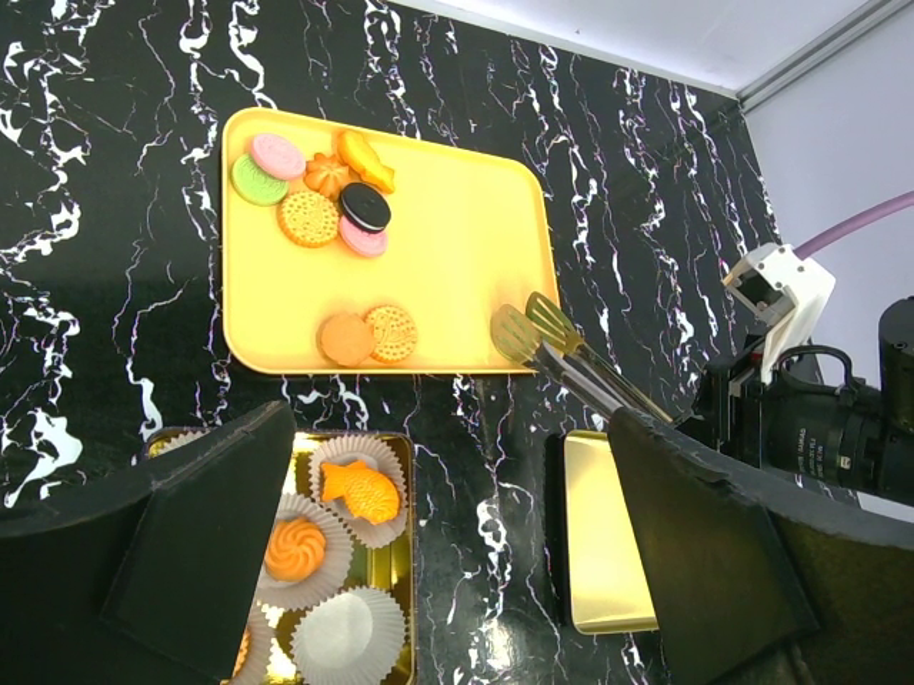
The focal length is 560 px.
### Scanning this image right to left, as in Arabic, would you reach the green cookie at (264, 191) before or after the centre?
After

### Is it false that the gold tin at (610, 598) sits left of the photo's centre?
Yes

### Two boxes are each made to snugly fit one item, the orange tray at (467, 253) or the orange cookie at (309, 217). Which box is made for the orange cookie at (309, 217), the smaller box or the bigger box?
The smaller box

